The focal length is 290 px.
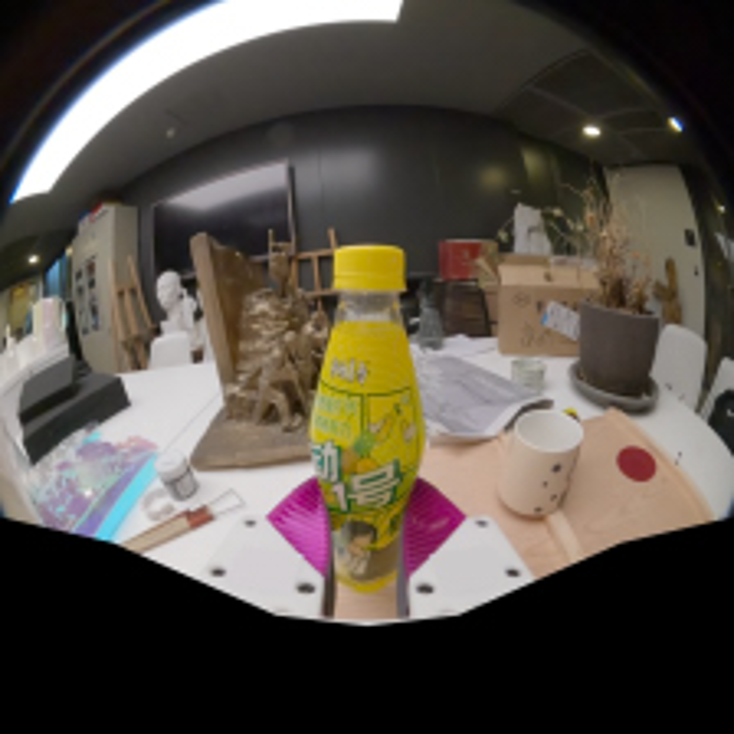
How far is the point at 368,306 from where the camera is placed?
0.099 meters

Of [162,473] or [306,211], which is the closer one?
[162,473]

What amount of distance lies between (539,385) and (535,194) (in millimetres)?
2694

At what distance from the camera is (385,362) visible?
100 millimetres

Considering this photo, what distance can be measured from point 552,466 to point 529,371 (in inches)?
14.54

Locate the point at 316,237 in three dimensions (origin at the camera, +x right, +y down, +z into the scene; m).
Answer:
(-0.432, -1.081, 2.220)

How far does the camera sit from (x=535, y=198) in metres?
2.106

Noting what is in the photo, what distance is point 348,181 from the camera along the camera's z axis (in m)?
2.071

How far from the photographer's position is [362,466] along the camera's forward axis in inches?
4.07

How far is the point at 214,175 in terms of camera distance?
76.98 inches

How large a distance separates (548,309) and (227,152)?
9.506ft

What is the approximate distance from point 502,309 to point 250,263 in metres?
0.731

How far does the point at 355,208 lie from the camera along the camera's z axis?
2.151m

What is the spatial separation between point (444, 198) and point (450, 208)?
0.349ft

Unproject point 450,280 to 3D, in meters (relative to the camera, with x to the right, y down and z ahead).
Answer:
(0.602, -0.623, 1.959)

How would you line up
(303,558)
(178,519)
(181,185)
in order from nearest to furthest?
(303,558) → (178,519) → (181,185)

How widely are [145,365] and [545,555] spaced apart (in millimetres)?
3131

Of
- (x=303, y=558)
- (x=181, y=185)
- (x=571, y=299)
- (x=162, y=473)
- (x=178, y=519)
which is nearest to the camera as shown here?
(x=303, y=558)

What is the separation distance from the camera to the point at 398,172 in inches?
80.78

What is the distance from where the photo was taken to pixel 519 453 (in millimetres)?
253

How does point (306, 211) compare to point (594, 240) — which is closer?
point (594, 240)

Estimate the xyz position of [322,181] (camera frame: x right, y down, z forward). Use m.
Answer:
(-0.382, -1.572, 2.060)

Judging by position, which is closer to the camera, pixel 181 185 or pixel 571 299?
pixel 571 299
